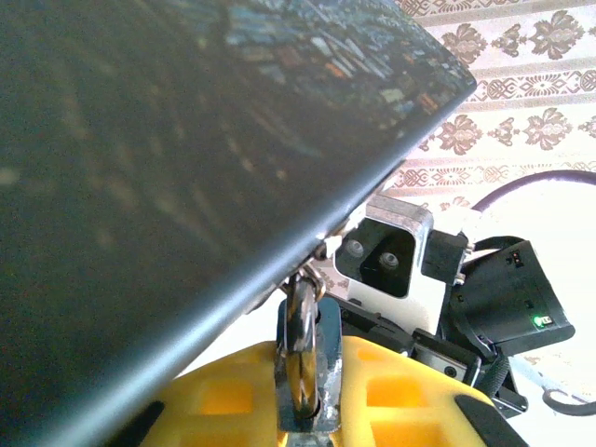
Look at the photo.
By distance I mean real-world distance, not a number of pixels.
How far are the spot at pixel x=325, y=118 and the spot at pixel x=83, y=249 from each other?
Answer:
approx 1.9 inches
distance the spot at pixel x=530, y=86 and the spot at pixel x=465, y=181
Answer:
Around 6.9 inches, point to point.
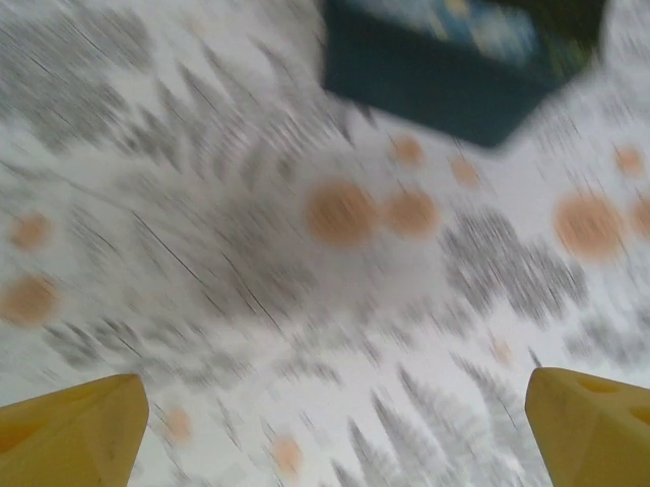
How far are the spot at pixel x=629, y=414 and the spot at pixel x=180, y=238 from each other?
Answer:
approx 8.2 inches
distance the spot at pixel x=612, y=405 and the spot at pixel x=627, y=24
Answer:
Around 12.1 inches, point to point.
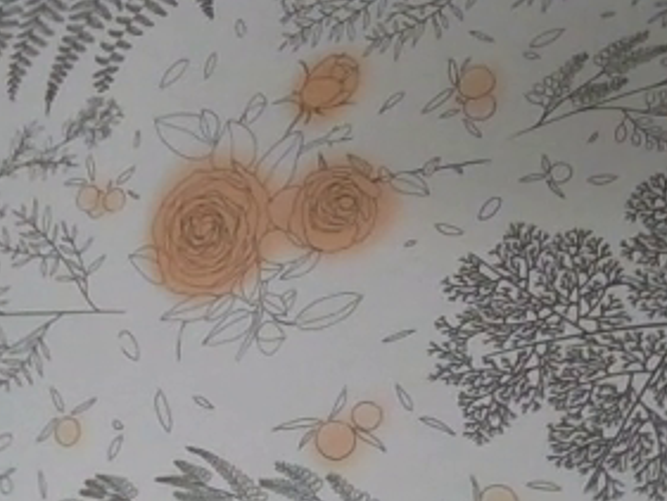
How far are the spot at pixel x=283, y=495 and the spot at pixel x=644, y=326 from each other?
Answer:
approx 4.1 inches
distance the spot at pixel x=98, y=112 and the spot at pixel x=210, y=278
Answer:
Around 3.1 inches, point to point.
